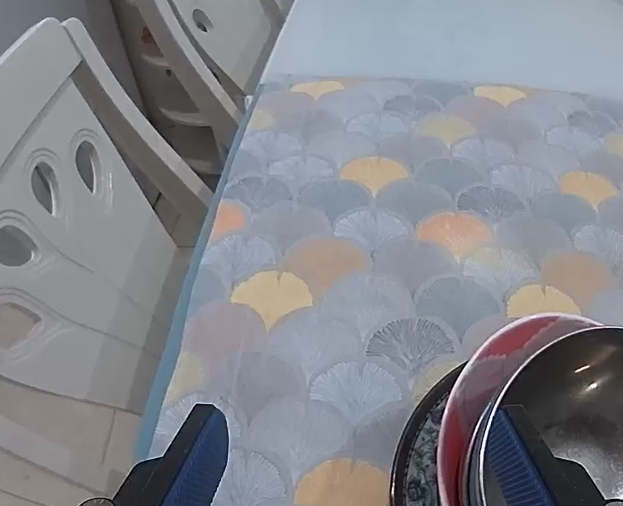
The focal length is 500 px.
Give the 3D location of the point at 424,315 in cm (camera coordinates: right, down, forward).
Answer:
(7.2, 4.0, 31.2)

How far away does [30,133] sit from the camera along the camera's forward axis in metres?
0.350

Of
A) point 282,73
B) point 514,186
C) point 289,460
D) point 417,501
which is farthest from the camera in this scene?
point 282,73

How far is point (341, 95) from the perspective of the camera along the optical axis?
475 millimetres

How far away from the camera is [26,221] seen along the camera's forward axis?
34.5 cm

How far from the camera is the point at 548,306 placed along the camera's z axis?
0.307m

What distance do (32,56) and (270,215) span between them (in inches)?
9.74

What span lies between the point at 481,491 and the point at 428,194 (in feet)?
0.875

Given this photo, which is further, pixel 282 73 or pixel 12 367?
pixel 282 73

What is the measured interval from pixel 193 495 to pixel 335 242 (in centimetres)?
27.5

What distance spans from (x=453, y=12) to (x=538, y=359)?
0.595m

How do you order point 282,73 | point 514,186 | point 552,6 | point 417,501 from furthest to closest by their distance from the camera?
point 552,6, point 282,73, point 514,186, point 417,501

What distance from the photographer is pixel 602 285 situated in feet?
1.024

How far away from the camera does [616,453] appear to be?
170mm

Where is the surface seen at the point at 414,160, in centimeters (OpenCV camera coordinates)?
(8.5, -7.8, 40.7)

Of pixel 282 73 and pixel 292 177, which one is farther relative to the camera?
pixel 282 73

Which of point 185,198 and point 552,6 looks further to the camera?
point 552,6

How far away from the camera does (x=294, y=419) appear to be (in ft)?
0.909

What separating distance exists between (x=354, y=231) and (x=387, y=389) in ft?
0.408

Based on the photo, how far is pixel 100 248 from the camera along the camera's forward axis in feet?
1.373

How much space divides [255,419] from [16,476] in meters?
1.091

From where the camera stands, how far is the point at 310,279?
33.8cm

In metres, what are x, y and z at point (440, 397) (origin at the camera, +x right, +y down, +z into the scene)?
(0.068, 0.077, 0.250)
